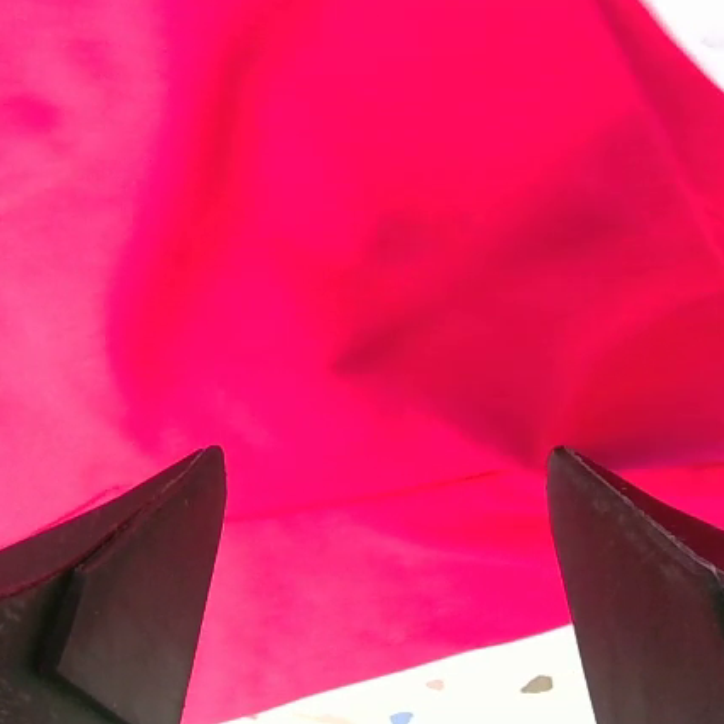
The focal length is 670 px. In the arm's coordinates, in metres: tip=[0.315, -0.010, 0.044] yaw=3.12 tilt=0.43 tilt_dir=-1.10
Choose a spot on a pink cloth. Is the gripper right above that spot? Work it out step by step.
Pink cloth: at (390, 230)
Going straight down, the gripper lands at: (411, 396)
Gap right in the image: about -0.005 m
Gap up in the image: about 0.044 m
Image right, in the arm's axes = (cos(yaw), sin(yaw)) = (cos(3.12), sin(3.12)) = (-1.000, 0.022)
Image up, in the arm's axes = (-sin(yaw), cos(yaw)) = (-0.022, -1.000)
Move = gap right * image right + gap up * image up = -0.005 * (-1.000, 0.022) + 0.044 * (-0.022, -1.000) = (0.004, -0.044) m
Target = tip + move = (0.315, -0.010) + (0.004, -0.044) = (0.319, -0.054) m
Length of the move = sqrt(0.004^2 + (-0.044)^2) = 0.044 m
Lined up (within 0.02 m)? 0.044 >= 0.02, so no
